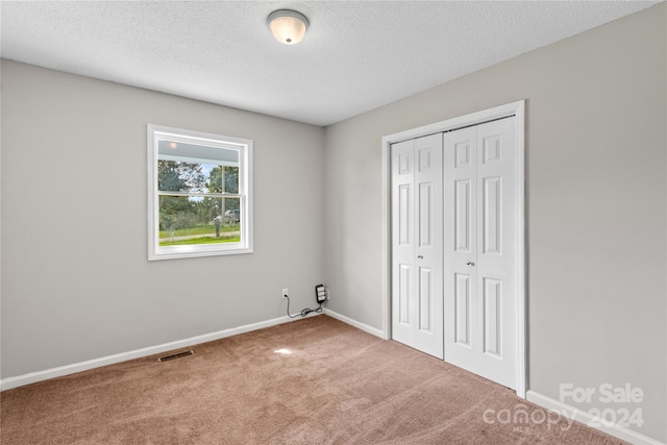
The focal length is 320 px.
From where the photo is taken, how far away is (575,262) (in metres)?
2.16

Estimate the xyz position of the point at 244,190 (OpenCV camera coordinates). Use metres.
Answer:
(-1.05, -0.38, 3.81)

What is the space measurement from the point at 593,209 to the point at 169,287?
11.8ft

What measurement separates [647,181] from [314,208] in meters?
3.22

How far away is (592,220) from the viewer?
209 cm

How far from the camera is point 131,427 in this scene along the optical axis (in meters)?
2.07

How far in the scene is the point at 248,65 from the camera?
2.59 metres

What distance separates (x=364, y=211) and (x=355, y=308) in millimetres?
1197

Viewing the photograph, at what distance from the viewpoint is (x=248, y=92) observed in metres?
3.16

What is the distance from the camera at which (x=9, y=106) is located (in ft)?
8.21

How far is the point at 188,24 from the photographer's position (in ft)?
6.72

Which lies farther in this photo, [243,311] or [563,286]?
[243,311]

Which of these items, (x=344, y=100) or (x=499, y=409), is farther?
(x=344, y=100)

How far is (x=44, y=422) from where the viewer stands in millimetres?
2117

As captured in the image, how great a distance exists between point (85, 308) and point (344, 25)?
121 inches

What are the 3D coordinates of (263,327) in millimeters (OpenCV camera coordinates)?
(-837, 1253, 3854)

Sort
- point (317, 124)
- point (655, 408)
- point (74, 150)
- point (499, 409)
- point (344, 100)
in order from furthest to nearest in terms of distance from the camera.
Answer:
point (317, 124)
point (344, 100)
point (74, 150)
point (499, 409)
point (655, 408)

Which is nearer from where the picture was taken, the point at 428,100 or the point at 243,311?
the point at 428,100

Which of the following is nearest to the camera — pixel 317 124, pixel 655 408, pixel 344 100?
pixel 655 408

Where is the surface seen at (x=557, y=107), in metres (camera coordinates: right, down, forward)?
(1.55, -0.79, 2.24)

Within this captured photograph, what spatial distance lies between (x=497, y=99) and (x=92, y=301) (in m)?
3.81

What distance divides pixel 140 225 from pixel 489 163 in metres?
3.18

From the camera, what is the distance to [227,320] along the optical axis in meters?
3.62
